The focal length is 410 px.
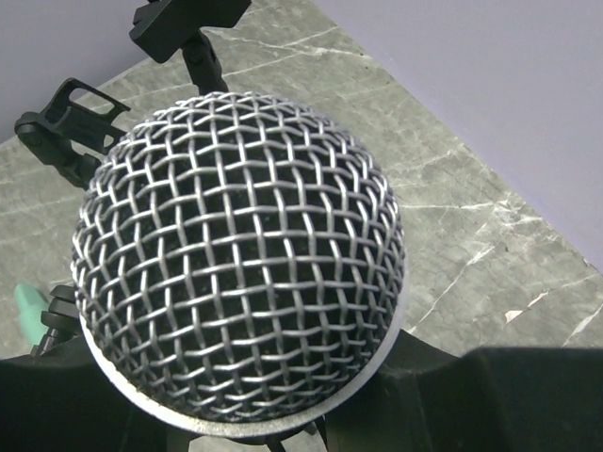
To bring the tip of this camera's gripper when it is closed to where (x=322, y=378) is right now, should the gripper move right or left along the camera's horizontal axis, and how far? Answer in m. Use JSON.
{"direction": "right", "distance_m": 0.018}

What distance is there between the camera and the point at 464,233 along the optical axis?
0.41 meters

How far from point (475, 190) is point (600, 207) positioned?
10.4cm

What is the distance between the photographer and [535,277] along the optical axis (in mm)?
390

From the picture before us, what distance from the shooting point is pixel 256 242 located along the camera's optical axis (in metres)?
0.05

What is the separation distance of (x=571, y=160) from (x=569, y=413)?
395mm

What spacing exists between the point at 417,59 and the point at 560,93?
0.16 metres

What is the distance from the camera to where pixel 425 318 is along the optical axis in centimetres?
38.3

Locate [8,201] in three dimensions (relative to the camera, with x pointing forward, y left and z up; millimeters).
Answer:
(467, 354, 29)

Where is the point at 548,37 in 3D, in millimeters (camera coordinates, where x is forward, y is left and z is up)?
(318, -187, 143)

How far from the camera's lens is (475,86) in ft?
1.33

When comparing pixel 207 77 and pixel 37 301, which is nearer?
pixel 207 77

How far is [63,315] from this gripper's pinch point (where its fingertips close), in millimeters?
81

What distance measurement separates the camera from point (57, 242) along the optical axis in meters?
0.44

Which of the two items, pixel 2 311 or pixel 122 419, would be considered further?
pixel 2 311

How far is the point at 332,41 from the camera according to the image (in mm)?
520

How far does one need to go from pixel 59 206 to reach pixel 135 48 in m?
0.25

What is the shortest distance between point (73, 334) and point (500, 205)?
1.297ft

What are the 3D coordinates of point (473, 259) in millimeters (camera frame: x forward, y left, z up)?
(401, -164, -32)

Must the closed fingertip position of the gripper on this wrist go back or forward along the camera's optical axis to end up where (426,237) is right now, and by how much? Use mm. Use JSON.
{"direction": "forward", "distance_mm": 264}

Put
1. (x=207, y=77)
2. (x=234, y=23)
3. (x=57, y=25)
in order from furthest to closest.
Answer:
(x=57, y=25) > (x=207, y=77) > (x=234, y=23)

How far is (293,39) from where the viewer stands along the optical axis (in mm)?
527

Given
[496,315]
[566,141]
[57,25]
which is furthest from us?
[57,25]

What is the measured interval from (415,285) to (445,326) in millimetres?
44

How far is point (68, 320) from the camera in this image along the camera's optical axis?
0.510ft

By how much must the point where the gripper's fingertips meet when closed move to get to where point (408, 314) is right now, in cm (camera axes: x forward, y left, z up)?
(23.7, -11.3, -6.4)

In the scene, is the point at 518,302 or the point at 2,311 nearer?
the point at 518,302
